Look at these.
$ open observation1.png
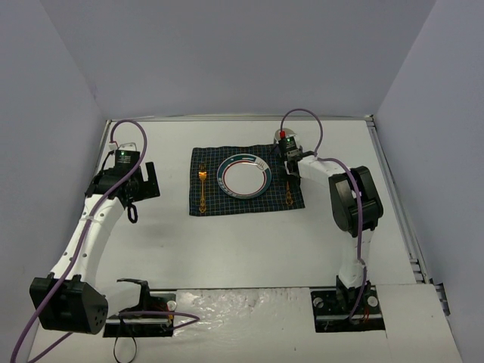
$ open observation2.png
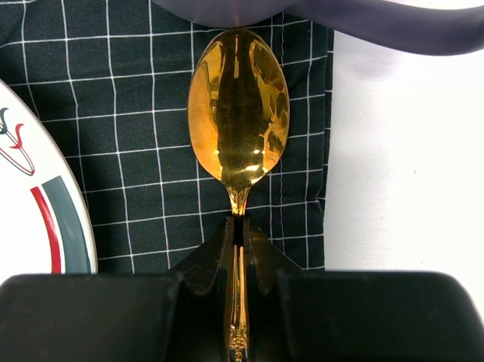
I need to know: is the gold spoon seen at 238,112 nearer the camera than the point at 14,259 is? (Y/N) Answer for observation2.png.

Y.

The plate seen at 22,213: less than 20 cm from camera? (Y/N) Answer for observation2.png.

Y.

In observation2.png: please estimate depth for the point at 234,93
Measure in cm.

~11.3 cm.

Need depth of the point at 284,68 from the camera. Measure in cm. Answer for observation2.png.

~13.1 cm.

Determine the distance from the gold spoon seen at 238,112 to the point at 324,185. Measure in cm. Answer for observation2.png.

~6.0 cm.

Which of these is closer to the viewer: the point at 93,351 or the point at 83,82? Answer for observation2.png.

The point at 93,351.

